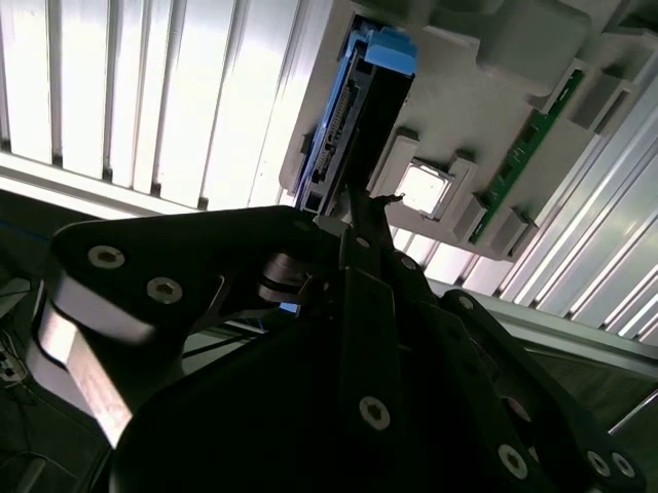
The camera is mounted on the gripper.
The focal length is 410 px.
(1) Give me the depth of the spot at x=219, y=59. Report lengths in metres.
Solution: around 0.281 metres
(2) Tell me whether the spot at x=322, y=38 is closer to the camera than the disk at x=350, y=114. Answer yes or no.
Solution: no
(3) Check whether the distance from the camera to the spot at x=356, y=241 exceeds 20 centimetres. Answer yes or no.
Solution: no
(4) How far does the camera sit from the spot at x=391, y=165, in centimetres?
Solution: around 30.1 centimetres
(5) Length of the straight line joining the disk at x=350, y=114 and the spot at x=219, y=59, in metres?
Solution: around 0.177 metres
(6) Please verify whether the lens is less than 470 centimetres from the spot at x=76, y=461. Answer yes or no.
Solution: yes
